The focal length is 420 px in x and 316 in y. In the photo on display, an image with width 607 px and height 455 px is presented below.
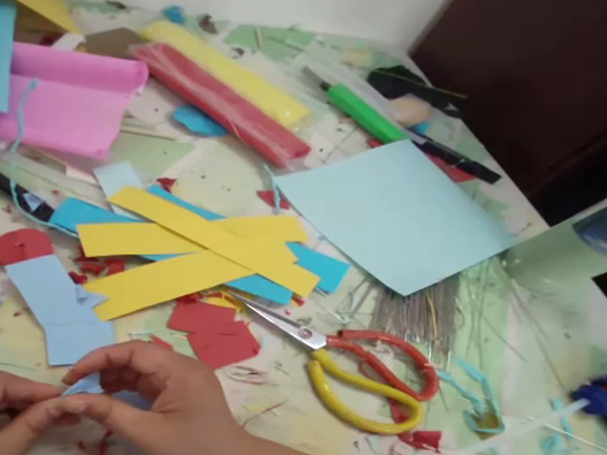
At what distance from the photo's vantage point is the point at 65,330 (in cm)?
26.3

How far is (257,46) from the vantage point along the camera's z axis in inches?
27.86

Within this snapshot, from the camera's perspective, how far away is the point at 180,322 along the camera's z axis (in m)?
0.312

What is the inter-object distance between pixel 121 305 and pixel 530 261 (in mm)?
432

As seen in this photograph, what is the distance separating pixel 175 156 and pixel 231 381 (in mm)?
316

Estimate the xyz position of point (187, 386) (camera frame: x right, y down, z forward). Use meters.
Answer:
(-0.058, 0.108, 0.196)

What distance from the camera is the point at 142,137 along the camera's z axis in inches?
18.72

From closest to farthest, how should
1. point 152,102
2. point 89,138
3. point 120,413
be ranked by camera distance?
point 120,413
point 89,138
point 152,102

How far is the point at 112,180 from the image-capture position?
1.285 ft

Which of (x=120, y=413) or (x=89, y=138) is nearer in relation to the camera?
(x=120, y=413)

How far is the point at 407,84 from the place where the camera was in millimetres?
741

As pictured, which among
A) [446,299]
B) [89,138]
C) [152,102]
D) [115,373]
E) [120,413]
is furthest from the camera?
[152,102]

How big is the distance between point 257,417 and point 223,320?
0.103 metres

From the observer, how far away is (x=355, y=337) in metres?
0.359

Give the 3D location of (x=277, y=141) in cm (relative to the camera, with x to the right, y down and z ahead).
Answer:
(-3.3, -11.4, 50.4)

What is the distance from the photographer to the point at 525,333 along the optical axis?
18.12 inches

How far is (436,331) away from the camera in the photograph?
407mm

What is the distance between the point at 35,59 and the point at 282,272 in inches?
13.78

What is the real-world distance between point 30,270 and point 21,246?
0.030 m

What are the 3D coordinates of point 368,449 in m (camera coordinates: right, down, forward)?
(0.054, 0.218, 0.291)

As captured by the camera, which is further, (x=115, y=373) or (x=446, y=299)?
(x=446, y=299)

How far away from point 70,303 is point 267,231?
0.201 metres
